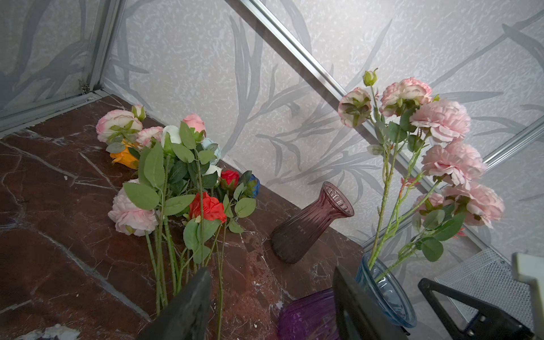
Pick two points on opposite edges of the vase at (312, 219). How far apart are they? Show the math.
True span ~ 22.8 cm
Edge pixels: (274, 252), (343, 194)
Apparent span = sqrt((343 - 274)**2 + (252 - 194)**2) = 90 px
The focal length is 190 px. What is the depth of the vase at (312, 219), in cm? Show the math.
Distance = focal length * true span / apparent span = 190 * 22.8 / 90 = 48.1 cm
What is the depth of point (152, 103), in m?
0.580
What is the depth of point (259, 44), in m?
0.517
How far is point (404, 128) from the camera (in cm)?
33.7
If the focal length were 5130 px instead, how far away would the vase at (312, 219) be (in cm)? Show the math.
Distance = focal length * true span / apparent span = 5130 * 22.8 / 90 = 1299.6 cm
